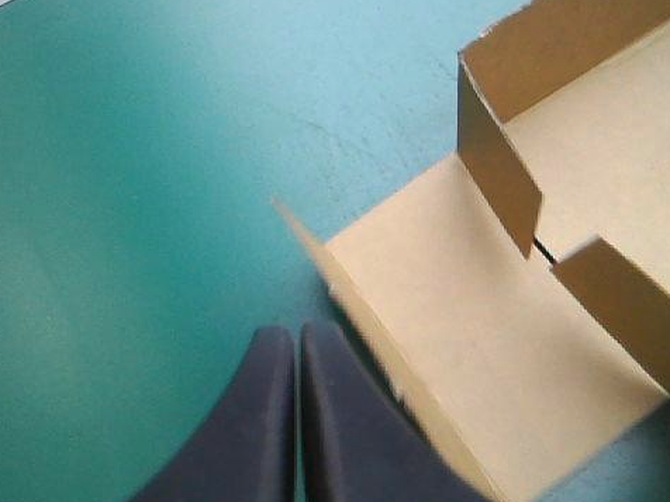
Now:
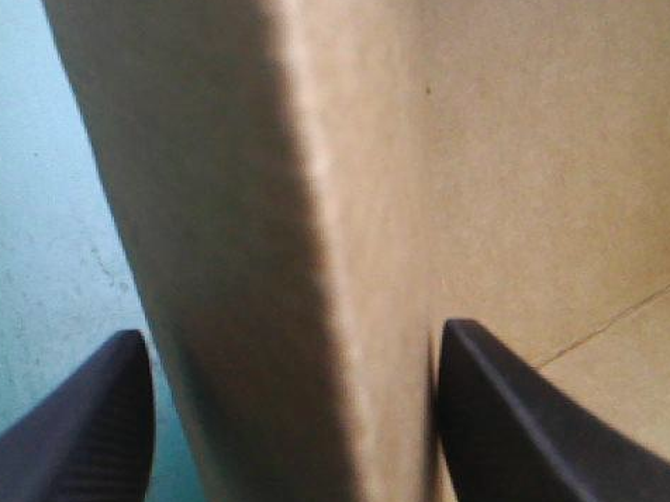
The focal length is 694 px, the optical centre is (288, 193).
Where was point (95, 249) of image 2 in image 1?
[450, 73]
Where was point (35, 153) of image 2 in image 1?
[385, 16]
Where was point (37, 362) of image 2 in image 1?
[428, 158]
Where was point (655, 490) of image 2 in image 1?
on the gripper
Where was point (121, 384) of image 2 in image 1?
on the gripper
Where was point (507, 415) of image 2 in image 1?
on the gripper
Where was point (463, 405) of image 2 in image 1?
on the gripper
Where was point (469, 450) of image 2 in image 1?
on the gripper
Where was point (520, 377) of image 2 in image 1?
on the gripper
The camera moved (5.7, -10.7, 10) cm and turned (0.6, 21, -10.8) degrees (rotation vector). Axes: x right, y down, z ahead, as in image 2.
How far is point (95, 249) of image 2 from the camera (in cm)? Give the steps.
In image 1: (450, 73)
Lens distortion: small
With the camera's turn undone = (450, 73) rotated by (-0.6, -21, 10.8) degrees = (212, 91)
Disparity in y = 91 - 249 = -158 px
Pixels from centre = 91 - 193 = -102 px
Depth = (focal length * move down - pixels from centre * move ahead) / disparity = (694 * (-10.7) - (-102) * 10) / (-158) = (-7425.8 - (-1020)) / (-158) = -6405.8 / (-158) = 40.5 cm
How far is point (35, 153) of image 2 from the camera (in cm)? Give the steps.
In image 1: (385, 16)
Lens distortion: small
With the camera's turn undone = (385, 16) rotated by (-0.6, -21, 10.8) degrees = (160, 20)
Disparity in y = 20 - 153 = -133 px
Pixels from centre = 20 - 193 = -173 px
Depth = (focal length * move down - pixels from centre * move ahead) / disparity = (694 * (-10.7) - (-173) * 10) / (-133) = (-7425.8 - (-1730)) / (-133) = -5695.8 / (-133) = 42.8 cm
